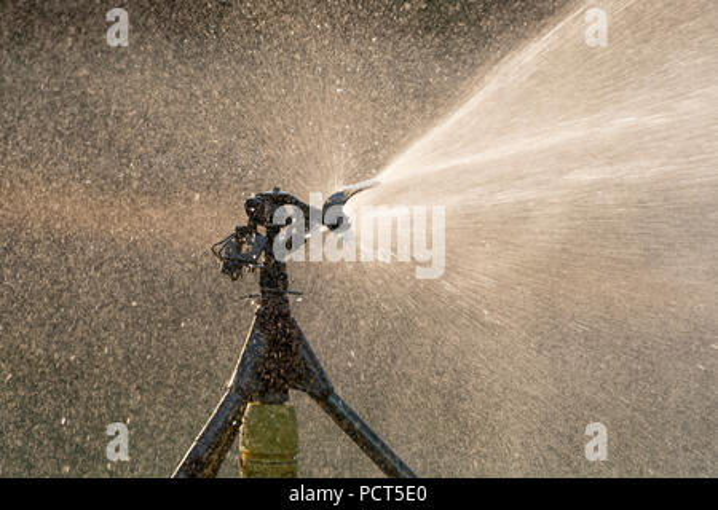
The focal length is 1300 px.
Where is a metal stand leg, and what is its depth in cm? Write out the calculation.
Pixel: (364, 437)
Edges: (311, 396), (415, 477)
Size in pixels = sqrt((415 - 311)**2 + (477 - 396)**2) = 132 px
Real size ~ 13.1 cm
Depth = focal length * real size / size in pixels = 1300 * 13.1 / 132 = 129.0 cm
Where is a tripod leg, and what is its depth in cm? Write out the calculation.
Pixel: (225, 415)
Edges: (195, 477), (260, 329)
Size in pixels = sqrt((260 - 195)**2 + (477 - 329)**2) = 162 px
Real size ~ 15.8 cm
Depth = focal length * real size / size in pixels = 1300 * 15.8 / 162 = 126.8 cm
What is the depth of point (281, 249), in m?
1.30
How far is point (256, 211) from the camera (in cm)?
129.7
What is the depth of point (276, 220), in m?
1.30
